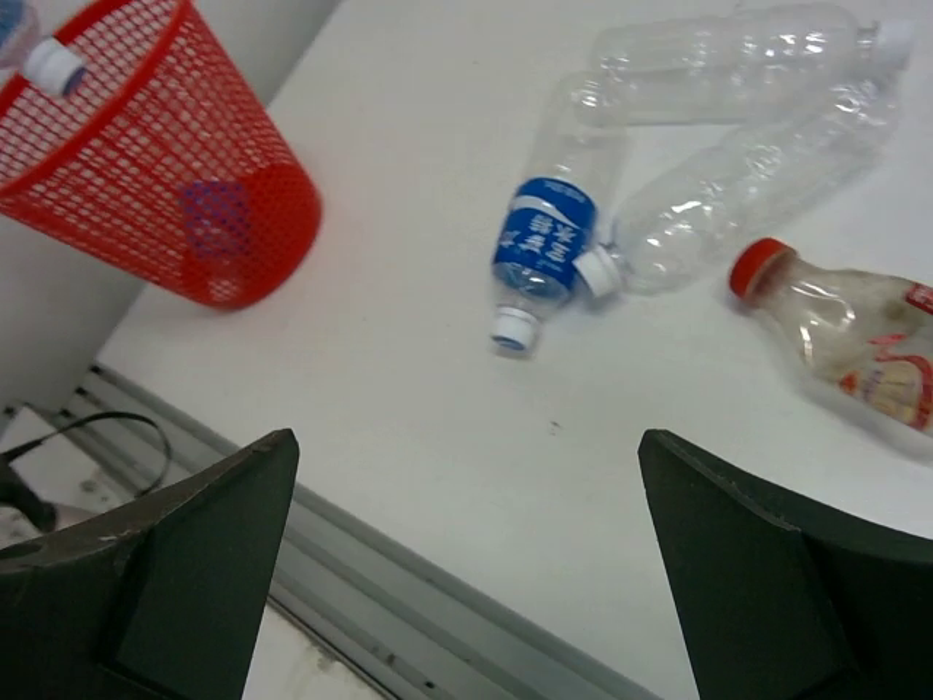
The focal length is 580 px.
Q1. How far do I shift left or right to line up with the blue label @ (551,215)?
A1. Measured left/right from the fingertips, the blue label @ (551,215) sits 0.058 m to the right.

Q2. Please say distance from gripper finger tip until the red cap.
A2. Distance from the fingertips to the red cap: 0.272 m.

Q3. For this image, determine the depth of the white-capped bottle @ (736,66).
A3. In camera coordinates, the white-capped bottle @ (736,66) has a depth of 0.427 m.

Q4. Give the depth of the blue label @ (551,215) relative to the camera.
A4. In camera coordinates, the blue label @ (551,215) has a depth of 0.392 m.

